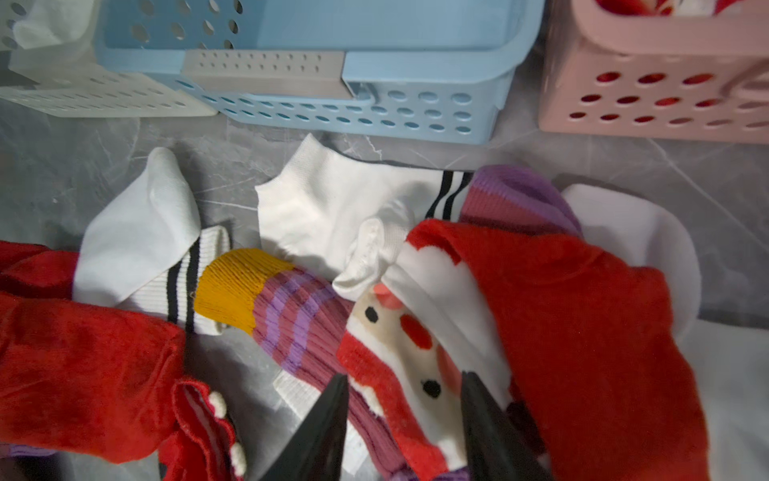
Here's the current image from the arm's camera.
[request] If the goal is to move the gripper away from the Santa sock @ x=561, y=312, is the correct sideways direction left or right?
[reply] Left
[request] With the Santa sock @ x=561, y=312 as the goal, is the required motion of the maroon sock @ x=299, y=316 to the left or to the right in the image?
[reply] Right
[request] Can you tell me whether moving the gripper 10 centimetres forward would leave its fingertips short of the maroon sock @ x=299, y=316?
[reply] No
